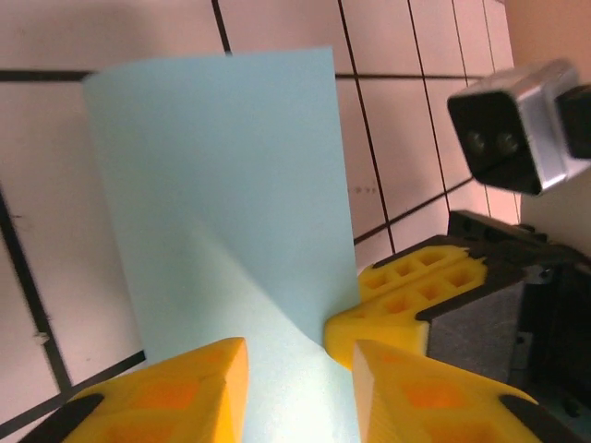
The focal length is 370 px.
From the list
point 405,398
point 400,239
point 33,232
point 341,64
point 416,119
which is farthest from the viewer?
point 416,119

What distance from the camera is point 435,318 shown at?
0.116 meters

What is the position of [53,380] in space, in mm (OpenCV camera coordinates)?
(-75, 49, 113)

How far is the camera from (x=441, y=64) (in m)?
0.333

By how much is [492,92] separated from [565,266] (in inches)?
2.56

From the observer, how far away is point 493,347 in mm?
123

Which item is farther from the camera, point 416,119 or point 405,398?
point 416,119

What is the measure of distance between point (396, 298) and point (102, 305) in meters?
0.105

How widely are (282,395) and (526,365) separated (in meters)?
0.092

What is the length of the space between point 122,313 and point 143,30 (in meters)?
0.107

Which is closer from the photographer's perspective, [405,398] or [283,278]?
[405,398]

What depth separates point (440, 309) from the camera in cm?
12.0

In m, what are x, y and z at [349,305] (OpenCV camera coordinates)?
(0.022, 0.032, 0.142)

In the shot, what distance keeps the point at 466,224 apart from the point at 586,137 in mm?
72

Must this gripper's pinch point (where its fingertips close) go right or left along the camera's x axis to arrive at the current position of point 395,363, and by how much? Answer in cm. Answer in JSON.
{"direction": "right", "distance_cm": 2.0}

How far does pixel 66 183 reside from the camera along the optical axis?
0.390 ft

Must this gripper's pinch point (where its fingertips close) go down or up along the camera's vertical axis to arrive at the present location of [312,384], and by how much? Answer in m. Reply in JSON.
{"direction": "down", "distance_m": 0.029}

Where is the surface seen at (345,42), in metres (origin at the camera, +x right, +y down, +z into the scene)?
(0.033, -0.115, 0.231)

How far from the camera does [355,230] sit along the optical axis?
0.225 meters

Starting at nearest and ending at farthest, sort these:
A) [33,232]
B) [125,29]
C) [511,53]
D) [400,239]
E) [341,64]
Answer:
1. [33,232]
2. [125,29]
3. [341,64]
4. [400,239]
5. [511,53]

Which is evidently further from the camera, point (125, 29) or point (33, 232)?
point (125, 29)

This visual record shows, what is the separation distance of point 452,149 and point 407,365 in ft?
1.002

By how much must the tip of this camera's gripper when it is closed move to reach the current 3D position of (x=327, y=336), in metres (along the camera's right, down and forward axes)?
(0.011, 0.009, 0.045)

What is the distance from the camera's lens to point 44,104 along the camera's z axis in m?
0.116

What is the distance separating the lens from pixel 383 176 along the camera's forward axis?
0.823 ft

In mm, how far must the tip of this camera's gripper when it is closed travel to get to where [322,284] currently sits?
45

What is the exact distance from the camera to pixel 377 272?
0.157 m
